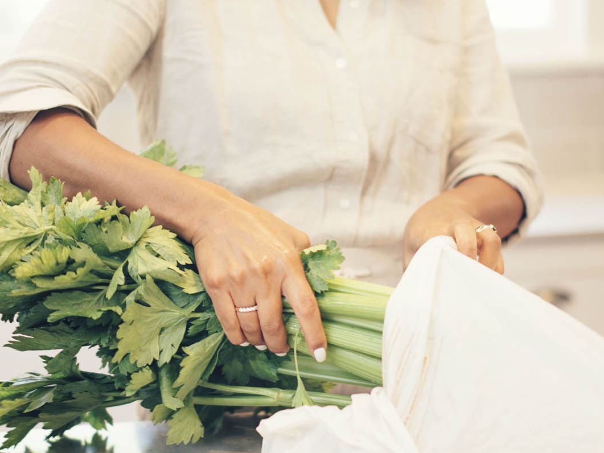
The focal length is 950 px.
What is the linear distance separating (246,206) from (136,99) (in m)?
0.40

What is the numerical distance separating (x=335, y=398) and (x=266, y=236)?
156mm

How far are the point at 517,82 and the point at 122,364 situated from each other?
1857 mm

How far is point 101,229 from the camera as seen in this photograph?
81cm

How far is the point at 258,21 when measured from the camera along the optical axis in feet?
3.77

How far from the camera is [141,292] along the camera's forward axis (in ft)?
2.61

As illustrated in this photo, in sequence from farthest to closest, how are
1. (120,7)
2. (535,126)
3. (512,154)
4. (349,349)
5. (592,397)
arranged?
(535,126) → (512,154) → (120,7) → (349,349) → (592,397)

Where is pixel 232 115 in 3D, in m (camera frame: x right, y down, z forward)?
(-0.08, -0.13, 1.13)

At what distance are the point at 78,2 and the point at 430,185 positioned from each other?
1.65 ft

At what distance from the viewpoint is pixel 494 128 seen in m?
1.30

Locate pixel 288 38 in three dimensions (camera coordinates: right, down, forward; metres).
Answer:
(-0.02, -0.23, 1.16)

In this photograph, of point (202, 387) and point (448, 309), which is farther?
point (202, 387)

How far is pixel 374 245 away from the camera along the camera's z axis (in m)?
1.20

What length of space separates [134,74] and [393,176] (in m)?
0.35

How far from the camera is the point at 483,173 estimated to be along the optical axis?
1256 mm

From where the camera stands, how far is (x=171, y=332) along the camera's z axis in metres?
0.81

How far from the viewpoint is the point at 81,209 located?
0.80 m

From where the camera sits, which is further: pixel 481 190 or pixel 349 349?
pixel 481 190

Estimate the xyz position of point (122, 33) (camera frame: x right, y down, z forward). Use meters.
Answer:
(-0.20, -0.22, 1.07)

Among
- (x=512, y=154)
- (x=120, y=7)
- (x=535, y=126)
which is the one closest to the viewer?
(x=120, y=7)

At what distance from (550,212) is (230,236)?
54.3 inches

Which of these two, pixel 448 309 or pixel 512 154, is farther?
pixel 512 154

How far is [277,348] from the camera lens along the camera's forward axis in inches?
32.4
